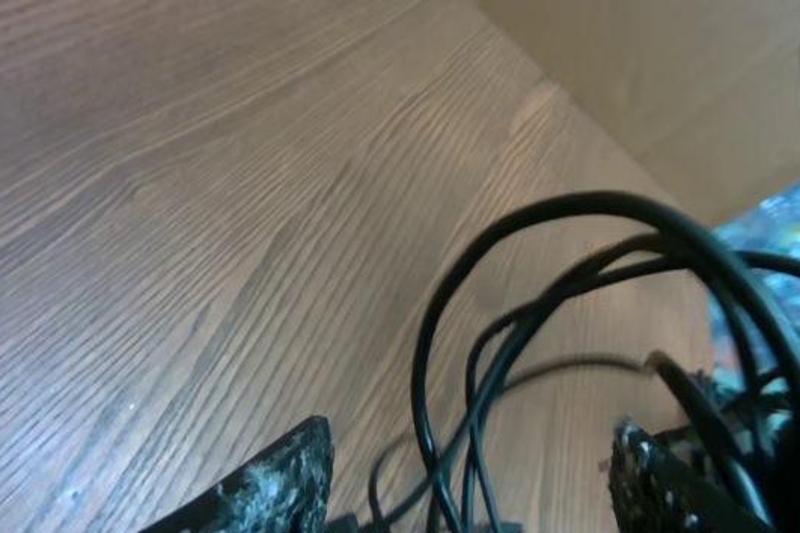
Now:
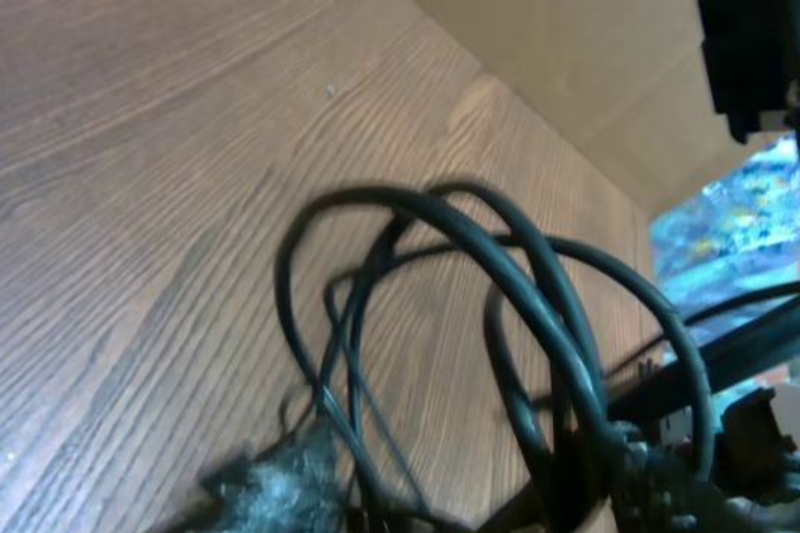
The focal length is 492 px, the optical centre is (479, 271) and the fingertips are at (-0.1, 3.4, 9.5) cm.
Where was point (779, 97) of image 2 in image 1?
out of view
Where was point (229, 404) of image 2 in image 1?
[308, 379]
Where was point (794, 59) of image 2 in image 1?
out of view
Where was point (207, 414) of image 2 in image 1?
[288, 387]
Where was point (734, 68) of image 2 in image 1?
out of view
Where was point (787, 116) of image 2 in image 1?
out of view
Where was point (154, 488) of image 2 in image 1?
[244, 448]
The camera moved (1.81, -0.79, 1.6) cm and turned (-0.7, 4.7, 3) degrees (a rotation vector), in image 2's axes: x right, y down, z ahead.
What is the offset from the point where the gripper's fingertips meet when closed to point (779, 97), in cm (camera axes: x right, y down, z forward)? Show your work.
In image 1: out of view, so can't triangulate
Depth by eye ≈ 15.1 cm
Right of the camera ≈ 9.4 cm
Down from the camera ≈ -5.4 cm
From the fingertips = (right, down, depth) - fingertips = (9.4, -5.4, 15.1) - (-0.1, 3.4, 9.5) = (9.5, -8.8, 5.6) cm
Between the fingers? no
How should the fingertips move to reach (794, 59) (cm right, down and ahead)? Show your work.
In image 1: out of view, so can't triangulate
Depth by eye ≈ 10.5 cm
Right of the camera = (x - centre x) × depth / focal length = (794 - 479) × 10.5 / 492 = 6.7 cm
Down from the camera = (y - centre y) × depth / focal length = (59 - 271) × 10.5 / 492 = -4.5 cm
From the fingertips = (right, down, depth) - fingertips = (6.7, -4.5, 10.5) - (-0.1, 3.4, 9.5) = (6.8, -7.9, 1.0) cm
Between the fingers? no
